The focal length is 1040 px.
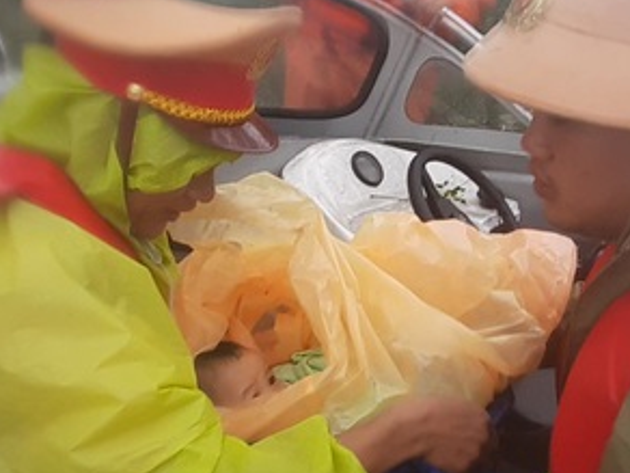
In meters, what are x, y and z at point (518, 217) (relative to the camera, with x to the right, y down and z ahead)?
(0.41, -0.04, 2.08)

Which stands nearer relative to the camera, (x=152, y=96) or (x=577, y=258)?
(x=152, y=96)

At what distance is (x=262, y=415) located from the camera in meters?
1.12

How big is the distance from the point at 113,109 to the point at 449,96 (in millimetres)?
1123

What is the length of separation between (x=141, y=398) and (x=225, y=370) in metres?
0.38

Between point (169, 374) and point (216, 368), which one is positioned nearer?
point (169, 374)

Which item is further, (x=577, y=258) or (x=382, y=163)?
(x=382, y=163)

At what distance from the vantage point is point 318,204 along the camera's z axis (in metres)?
1.65

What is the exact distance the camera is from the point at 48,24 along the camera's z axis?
0.85 metres

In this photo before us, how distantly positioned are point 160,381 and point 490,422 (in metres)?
0.53

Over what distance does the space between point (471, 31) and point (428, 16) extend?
6 cm

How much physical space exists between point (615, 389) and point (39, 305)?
0.52 m

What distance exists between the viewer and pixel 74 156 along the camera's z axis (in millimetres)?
921

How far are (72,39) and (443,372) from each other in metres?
0.61

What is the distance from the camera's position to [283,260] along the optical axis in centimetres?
137

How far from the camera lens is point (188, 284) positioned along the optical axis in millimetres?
1318

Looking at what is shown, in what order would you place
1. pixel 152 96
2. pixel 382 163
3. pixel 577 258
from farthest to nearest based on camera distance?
pixel 382 163 > pixel 577 258 > pixel 152 96

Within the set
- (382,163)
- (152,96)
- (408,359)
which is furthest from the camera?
(382,163)

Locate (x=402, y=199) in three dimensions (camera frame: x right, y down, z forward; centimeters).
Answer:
(16, -7, 186)

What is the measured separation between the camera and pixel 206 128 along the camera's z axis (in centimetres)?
94

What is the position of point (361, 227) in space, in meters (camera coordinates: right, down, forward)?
(0.07, -0.01, 1.59)

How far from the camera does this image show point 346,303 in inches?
49.9

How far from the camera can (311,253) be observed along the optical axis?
1.34 metres
